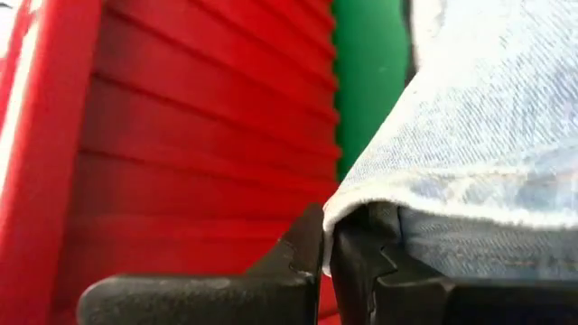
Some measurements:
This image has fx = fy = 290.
In this image, the depth of pixel (133,198) is roughly 12.1 cm.
Measured in 3D, the distance from pixel (45,59) to pixel (163,180) is 6.0 cm.
Depth comparison of pixel (130,137) and pixel (479,111): the farther is pixel (130,137).
The camera is separated from pixel (240,209) by 16.3 cm.
Between pixel (342,142) and pixel (45,59), the one more in the foreground is pixel (45,59).
The camera depth at pixel (163,180) is 13.2 cm.
